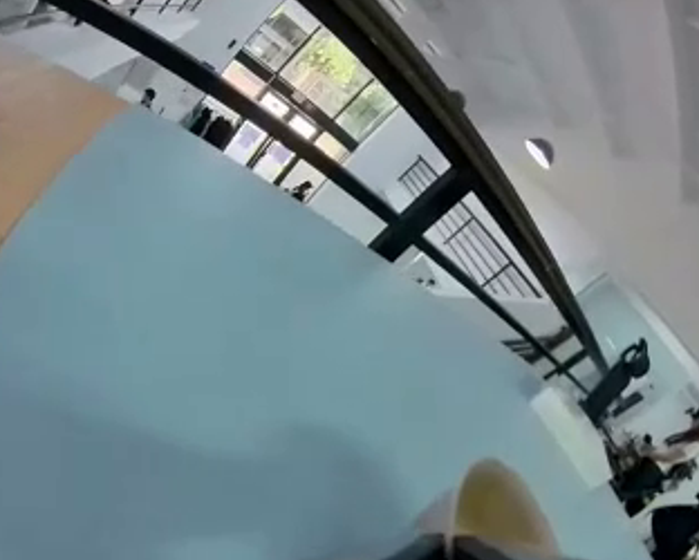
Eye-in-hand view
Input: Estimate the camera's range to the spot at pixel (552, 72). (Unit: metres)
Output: Looks like 4.59 m.
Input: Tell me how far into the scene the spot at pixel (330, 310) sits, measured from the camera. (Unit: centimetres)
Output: The spot at pixel (330, 310) sits about 35 cm away.
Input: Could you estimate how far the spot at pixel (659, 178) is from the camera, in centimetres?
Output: 394 cm from the camera.
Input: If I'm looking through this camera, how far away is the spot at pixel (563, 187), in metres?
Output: Roughly 5.16 m from the viewpoint.
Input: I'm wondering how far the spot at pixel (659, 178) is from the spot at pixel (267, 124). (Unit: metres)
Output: ~5.98 m
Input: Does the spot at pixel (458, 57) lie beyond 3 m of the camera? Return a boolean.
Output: True
